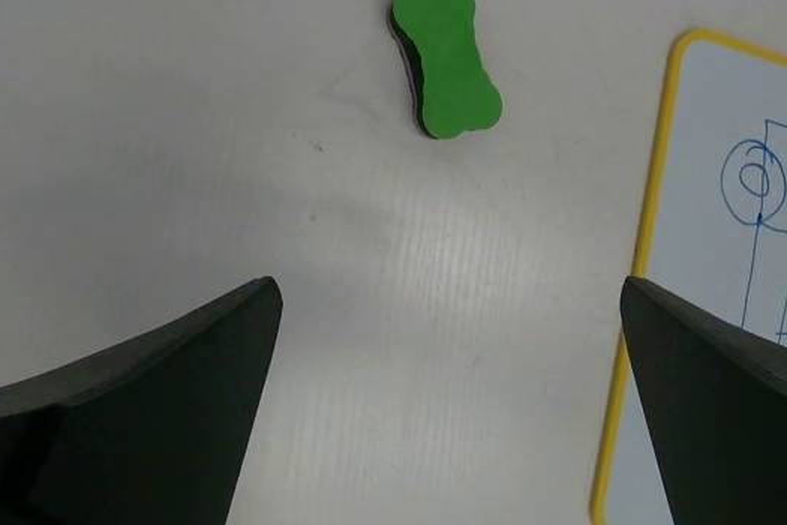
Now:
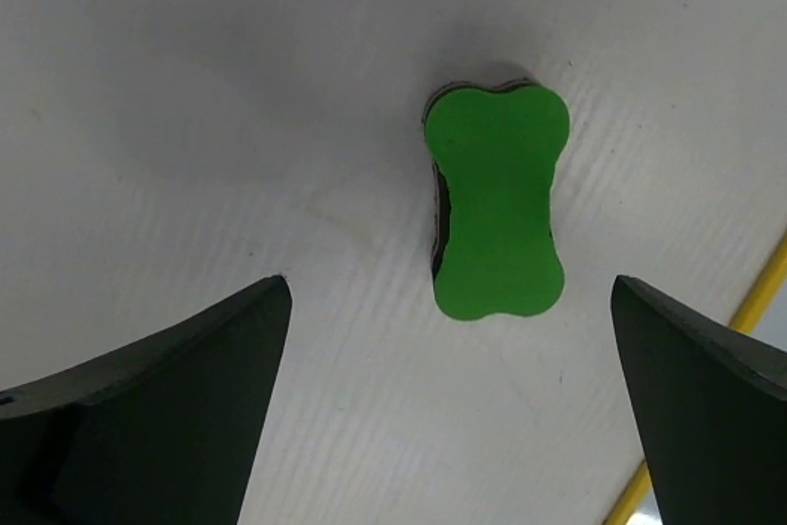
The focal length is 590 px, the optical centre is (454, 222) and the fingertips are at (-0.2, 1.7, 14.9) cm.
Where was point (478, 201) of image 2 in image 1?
[436, 49]
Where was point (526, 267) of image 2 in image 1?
[475, 92]
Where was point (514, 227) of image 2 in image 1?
[461, 64]
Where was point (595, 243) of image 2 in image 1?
[512, 67]
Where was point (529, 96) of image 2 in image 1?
out of view
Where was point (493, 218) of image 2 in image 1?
[447, 62]
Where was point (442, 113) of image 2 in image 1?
[401, 2]
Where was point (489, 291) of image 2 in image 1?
[457, 115]
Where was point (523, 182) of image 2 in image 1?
[458, 33]
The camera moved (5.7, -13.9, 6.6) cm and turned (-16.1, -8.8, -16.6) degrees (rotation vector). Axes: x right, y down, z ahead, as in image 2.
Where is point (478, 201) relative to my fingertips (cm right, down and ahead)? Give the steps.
In image 1: (436, 49)
Lens distortion: small
With the camera's turn undone = (436, 49) rotated by (16.1, 8.8, 16.6) degrees = (615, -138)
Disparity in y = -138 - 201 = -339 px
Pixels from centre = -138 - 222 = -360 px
Depth = (focal length × move down - pixels from centre × move ahead) / disparity = (590 × (-13.9) - (-360) × 6.6) / (-339) = (-8201 - (-2376)) / (-339) = -5825 / (-339) = 17.2 cm
Right of the camera = (x - centre x) × depth / focal length = (478 - 454) × 17.2 / 590 = 0.7 cm
Down from the camera = (y - centre y) × depth / focal length = (201 - 222) × 17.2 / 590 = -0.6 cm
Offset = (right, down, depth) - fingertips = (0.7, -0.6, 17.2) - (-0.2, 1.7, 14.9) = (0.9, -2.3, 2.3) cm
Would closing now pinch that exact spot? no
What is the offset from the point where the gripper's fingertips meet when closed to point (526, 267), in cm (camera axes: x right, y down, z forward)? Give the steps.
In image 1: (475, 92)
Lens distortion: small
With the camera's turn undone = (475, 92) rotated by (16.1, 8.8, 16.6) degrees = (641, -74)
Disparity in y = -74 - 267 = -341 px
Pixels from centre = -74 - 222 = -296 px
Depth = (focal length × move down - pixels from centre × move ahead) / disparity = (590 × (-13.9) - (-296) × 6.6) / (-341) = (-8201 - (-1953.6)) / (-341) = -6247.4 / (-341) = 18.3 cm
Right of the camera = (x - centre x) × depth / focal length = (526 - 454) × 18.3 / 590 = 2.2 cm
Down from the camera = (y - centre y) × depth / focal length = (267 - 222) × 18.3 / 590 = 1.4 cm
Offset = (right, down, depth) - fingertips = (2.2, 1.4, 18.3) - (-0.2, 1.7, 14.9) = (2.4, -0.3, 3.4) cm
Would closing now pinch that exact spot? no
